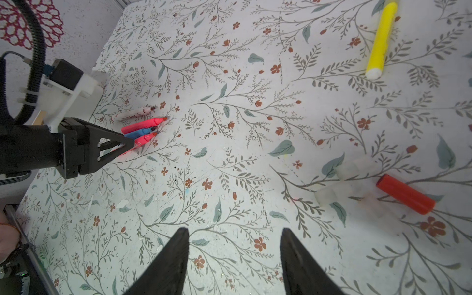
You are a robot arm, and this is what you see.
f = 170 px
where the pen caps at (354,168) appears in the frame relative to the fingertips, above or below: above
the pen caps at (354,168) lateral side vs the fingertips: right
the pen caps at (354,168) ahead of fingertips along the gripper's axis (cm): 8.3
